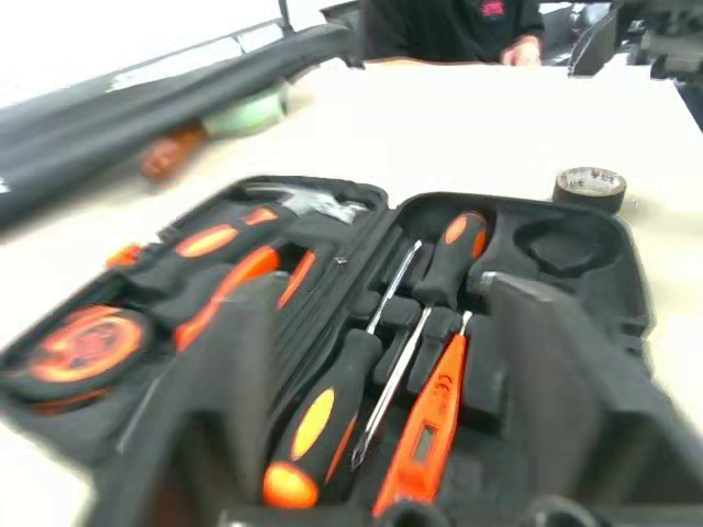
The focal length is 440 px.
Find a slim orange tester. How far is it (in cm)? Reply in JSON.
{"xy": [428, 434], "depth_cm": 16.5}
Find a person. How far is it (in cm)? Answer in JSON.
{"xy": [450, 22], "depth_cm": 89.0}
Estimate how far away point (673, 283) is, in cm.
24.5
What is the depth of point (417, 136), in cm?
47.0
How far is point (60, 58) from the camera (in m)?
0.769
